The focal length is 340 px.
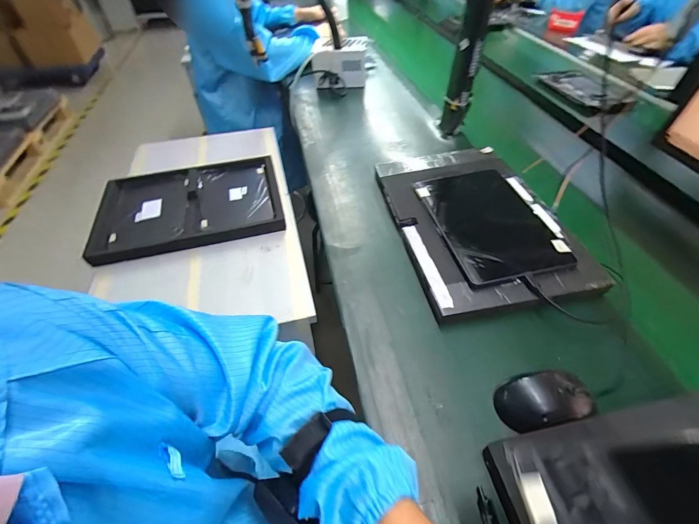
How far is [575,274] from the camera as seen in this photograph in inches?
18.93

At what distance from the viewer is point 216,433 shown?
1.007ft

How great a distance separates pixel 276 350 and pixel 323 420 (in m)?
0.088

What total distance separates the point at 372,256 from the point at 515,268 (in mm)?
219

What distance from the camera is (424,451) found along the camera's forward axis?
0.376 m

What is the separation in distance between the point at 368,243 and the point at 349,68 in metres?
0.613

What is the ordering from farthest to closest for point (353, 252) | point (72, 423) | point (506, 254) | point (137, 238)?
1. point (137, 238)
2. point (353, 252)
3. point (506, 254)
4. point (72, 423)

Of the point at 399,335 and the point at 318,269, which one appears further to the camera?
the point at 318,269

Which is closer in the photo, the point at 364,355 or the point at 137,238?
the point at 364,355

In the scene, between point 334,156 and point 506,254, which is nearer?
point 506,254

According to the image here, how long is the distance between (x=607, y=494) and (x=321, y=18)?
4.776 feet

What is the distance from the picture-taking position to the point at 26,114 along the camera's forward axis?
5.848ft

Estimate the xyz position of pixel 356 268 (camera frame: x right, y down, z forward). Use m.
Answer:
(0.011, 0.011, 0.551)

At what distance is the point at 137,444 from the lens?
220 millimetres

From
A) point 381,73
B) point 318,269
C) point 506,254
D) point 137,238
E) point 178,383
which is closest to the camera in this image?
point 178,383

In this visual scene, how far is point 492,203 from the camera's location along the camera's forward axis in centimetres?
58.3

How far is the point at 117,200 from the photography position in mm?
821

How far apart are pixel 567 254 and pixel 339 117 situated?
0.641 metres

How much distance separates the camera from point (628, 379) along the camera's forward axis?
40.8cm

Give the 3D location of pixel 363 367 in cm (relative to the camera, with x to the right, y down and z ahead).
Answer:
(1.8, 13.6, 43.4)

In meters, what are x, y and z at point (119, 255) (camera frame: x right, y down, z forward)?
(-0.488, -0.015, 0.713)

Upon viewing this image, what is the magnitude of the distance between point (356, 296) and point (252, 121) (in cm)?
96.4

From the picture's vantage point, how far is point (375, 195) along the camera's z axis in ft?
2.126
